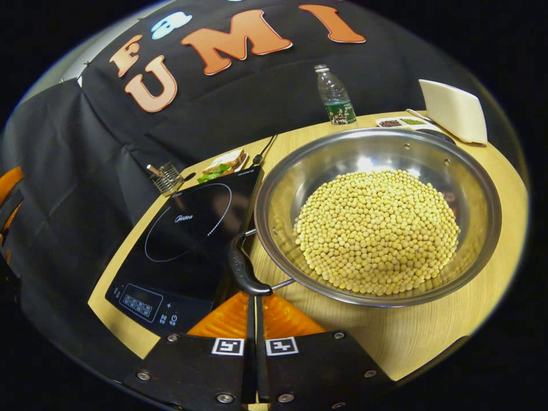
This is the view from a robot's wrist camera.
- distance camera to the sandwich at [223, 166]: 40.6 centimeters
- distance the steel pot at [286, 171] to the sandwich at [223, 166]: 23.0 centimeters
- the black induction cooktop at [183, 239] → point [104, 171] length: 89.3 centimeters
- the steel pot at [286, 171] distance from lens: 22.6 centimeters
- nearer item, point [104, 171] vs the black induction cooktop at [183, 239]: the black induction cooktop at [183, 239]
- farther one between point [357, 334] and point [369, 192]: point [369, 192]
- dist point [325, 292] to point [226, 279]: 10.5 centimeters
